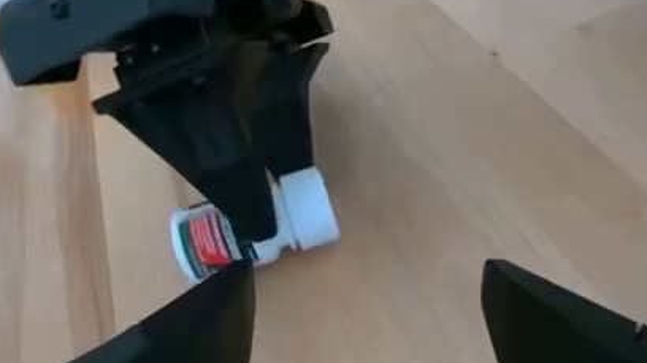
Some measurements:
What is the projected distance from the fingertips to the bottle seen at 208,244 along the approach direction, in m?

0.099

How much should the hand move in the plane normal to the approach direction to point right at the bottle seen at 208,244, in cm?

left: 5.7, then down: 4.2

